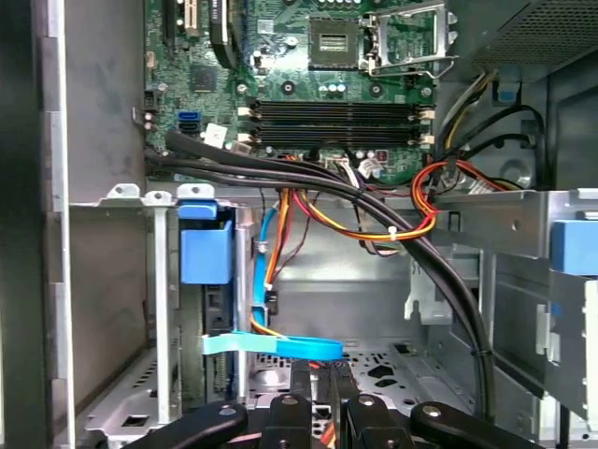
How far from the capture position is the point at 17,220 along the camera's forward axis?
157 mm

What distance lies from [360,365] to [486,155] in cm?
21.5

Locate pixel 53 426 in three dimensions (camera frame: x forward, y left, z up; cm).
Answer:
(16.7, 11.2, -9.0)

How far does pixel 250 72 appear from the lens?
1.018 ft

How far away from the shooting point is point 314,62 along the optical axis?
0.310 m

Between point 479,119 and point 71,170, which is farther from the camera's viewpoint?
point 479,119

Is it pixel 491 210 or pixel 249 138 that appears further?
pixel 249 138

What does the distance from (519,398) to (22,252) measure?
0.835 feet

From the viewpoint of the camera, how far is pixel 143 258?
320 mm

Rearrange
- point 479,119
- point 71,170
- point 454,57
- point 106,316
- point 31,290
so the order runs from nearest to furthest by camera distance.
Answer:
point 31,290 < point 71,170 < point 106,316 < point 454,57 < point 479,119

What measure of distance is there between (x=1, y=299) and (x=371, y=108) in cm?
27.6

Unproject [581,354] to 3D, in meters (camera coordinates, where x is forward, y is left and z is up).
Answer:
(0.150, -0.116, -0.051)

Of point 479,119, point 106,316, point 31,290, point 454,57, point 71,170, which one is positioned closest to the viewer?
point 31,290

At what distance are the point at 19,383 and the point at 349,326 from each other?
24.9 centimetres

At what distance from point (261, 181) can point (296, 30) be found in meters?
0.153

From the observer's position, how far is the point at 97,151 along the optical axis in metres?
0.238

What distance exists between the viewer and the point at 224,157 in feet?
0.800

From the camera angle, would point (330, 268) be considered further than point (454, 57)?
Yes

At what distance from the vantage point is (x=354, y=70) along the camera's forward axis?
0.312 meters

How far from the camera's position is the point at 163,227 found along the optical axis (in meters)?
0.180

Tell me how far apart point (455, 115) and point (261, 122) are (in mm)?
162

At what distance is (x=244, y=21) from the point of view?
28.7 centimetres

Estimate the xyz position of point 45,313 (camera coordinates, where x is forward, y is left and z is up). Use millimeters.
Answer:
(161, 112, -38)
